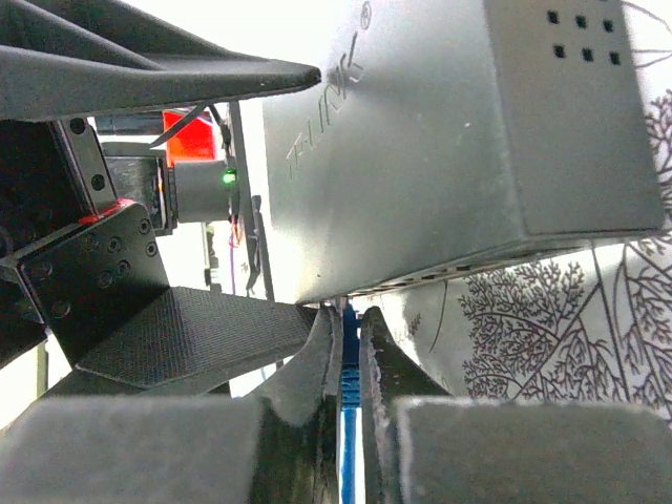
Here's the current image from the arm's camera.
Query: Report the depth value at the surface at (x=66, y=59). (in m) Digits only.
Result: 0.098
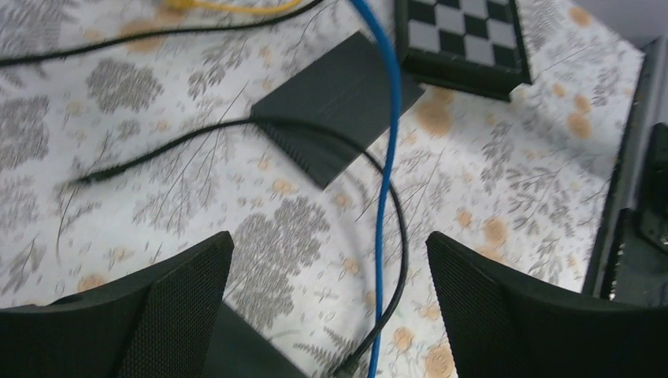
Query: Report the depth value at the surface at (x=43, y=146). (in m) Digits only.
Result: 0.273
